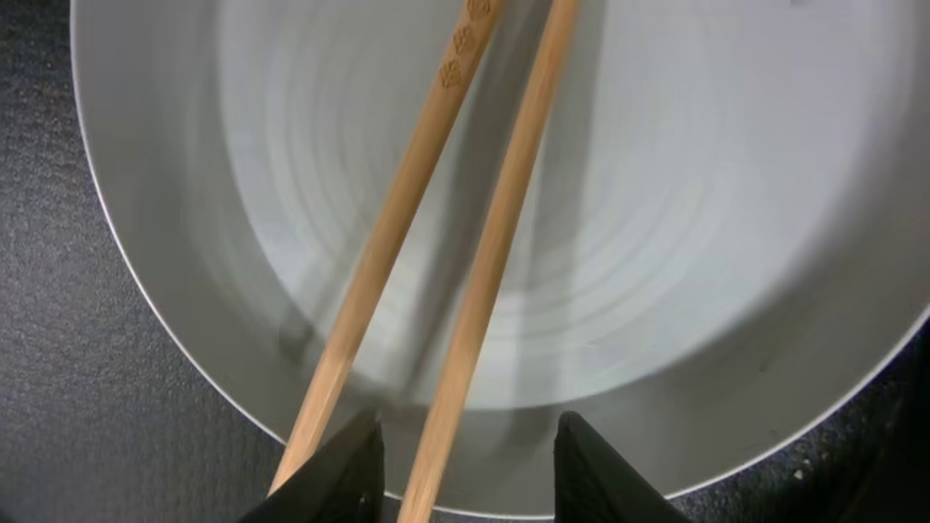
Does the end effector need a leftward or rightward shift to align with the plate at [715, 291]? right
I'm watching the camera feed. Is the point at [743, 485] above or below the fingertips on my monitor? The point at [743, 485] appears below the fingertips in the photo.
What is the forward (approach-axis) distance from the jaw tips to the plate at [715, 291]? 3.0 cm in the pointing direction.
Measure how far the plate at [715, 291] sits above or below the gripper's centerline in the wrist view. 1.7 cm up.
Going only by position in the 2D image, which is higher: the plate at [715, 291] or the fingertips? In the 2D image, the plate at [715, 291] appears higher than the fingertips.
